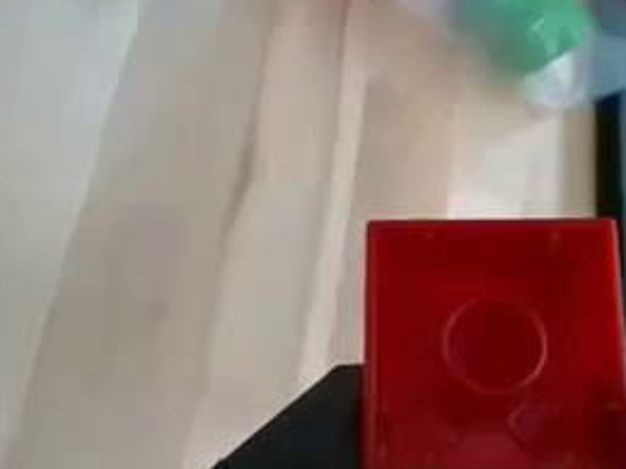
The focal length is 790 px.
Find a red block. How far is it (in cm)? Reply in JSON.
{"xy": [496, 349], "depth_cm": 9.5}
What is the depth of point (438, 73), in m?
0.36
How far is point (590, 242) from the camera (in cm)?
10.0
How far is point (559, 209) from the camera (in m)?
0.39
